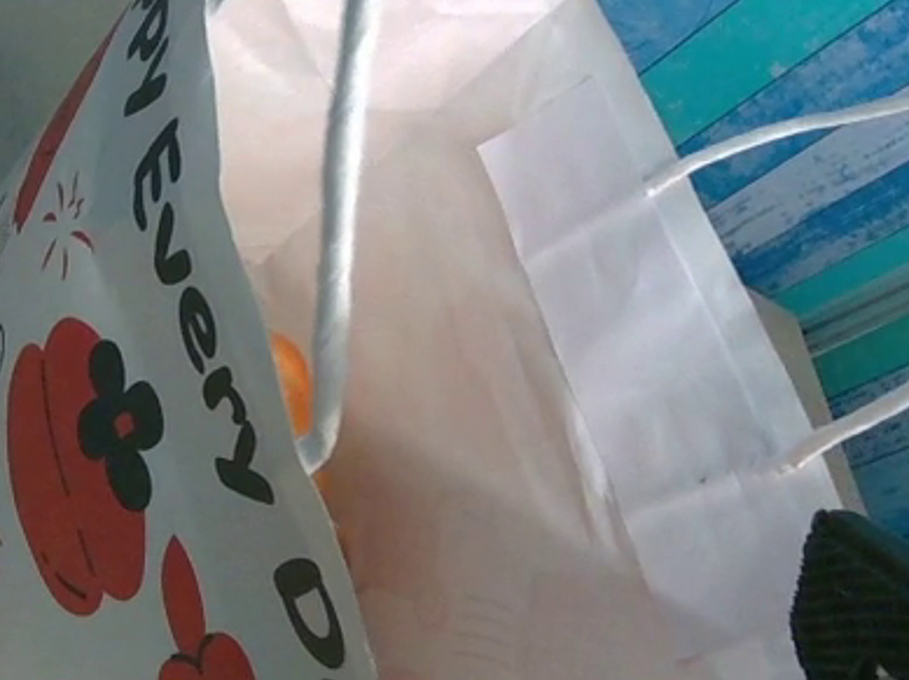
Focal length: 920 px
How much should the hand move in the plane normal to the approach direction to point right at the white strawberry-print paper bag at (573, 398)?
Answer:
right by 0.053 metres; down by 0.079 metres
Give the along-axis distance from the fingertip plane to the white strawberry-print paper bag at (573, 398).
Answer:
0.136 metres
